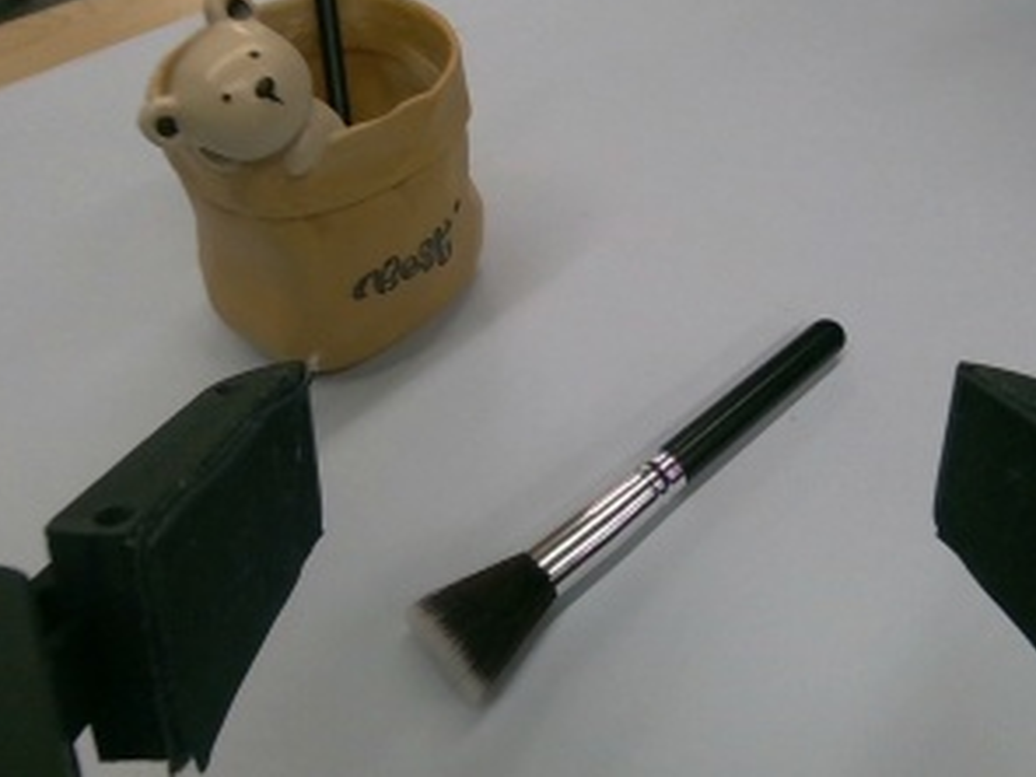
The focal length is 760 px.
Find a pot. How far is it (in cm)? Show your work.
Pixel: (323, 183)
Edge pixels: (187, 188), (465, 158)
Span in pixels = sqrt((465 - 187)^2 + (188 - 158)^2) = 280 px
True span ≈ 7.0 cm
Distance from the camera = focal length * true span / span in pixels = 760 * 7.0 / 280 = 19.0 cm
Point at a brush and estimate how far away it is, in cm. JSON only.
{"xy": [628, 505], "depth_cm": 19.2}
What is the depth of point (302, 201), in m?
0.18
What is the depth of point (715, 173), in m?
0.29
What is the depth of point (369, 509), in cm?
20.0
